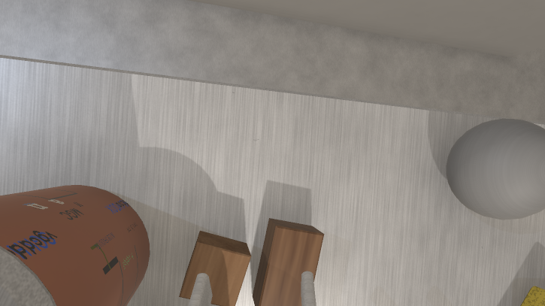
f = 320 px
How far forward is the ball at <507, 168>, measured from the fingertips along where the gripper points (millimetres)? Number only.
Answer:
77
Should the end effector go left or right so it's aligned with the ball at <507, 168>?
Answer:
right
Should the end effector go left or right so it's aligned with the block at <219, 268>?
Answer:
left
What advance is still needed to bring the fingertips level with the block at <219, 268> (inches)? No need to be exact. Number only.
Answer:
2
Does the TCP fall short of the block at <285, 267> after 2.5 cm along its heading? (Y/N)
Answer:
Y
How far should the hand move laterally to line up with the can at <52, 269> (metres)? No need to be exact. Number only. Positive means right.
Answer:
-0.05
